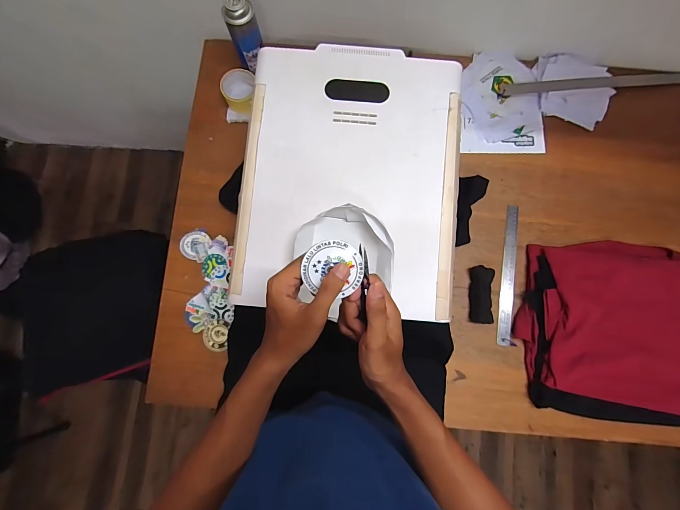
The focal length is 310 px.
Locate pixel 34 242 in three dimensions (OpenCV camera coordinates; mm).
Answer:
(-1551, -61, 1590)

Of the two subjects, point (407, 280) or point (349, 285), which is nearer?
point (349, 285)

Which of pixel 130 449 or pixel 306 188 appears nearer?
pixel 306 188

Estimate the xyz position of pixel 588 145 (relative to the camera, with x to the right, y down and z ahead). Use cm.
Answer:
(61.2, -27.1, 77.3)

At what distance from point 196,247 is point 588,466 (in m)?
1.871

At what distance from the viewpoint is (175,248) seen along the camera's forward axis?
72.8cm

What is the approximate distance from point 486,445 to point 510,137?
1340 millimetres

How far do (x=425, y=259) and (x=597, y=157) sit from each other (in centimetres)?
57.5

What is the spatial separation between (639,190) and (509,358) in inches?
20.29

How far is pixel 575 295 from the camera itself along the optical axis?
0.658 meters

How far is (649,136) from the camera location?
767 millimetres

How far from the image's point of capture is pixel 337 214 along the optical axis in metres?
0.553

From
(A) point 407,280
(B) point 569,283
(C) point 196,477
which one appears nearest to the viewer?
(C) point 196,477

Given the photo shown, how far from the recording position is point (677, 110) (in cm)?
76.6

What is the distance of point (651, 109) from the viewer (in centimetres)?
76.3

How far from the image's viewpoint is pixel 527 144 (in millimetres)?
763

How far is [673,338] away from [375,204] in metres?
0.700

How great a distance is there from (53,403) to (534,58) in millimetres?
2236

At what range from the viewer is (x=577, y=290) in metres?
0.665

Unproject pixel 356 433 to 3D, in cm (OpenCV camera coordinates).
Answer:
(2.2, 24.1, 42.2)

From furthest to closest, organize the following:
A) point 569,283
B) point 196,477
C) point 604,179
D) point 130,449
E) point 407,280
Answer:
1. point 130,449
2. point 604,179
3. point 569,283
4. point 407,280
5. point 196,477

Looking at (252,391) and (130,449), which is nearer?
(252,391)

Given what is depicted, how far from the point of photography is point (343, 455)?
376 millimetres
